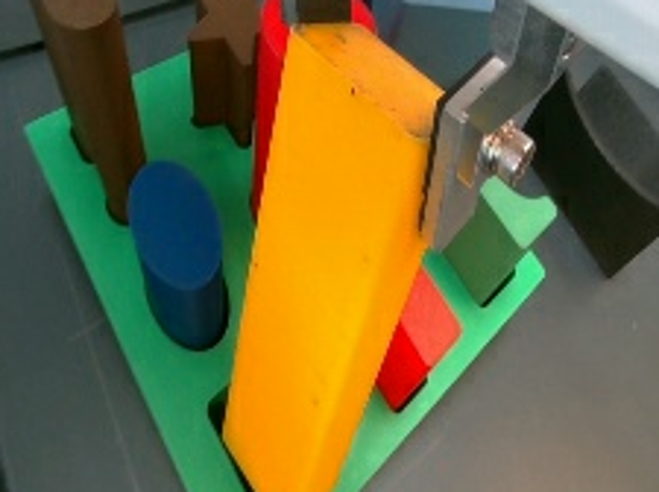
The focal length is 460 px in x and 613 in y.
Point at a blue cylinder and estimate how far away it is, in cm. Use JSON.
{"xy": [177, 229], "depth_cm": 20.4}
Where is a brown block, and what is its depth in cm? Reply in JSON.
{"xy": [224, 42], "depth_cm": 26.1}
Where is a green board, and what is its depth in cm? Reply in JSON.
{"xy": [180, 385], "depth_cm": 23.5}
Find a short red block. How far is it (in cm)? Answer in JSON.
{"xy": [426, 329], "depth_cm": 21.9}
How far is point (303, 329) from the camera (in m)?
0.155
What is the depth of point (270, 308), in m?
0.164
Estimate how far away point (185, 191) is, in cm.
21.4
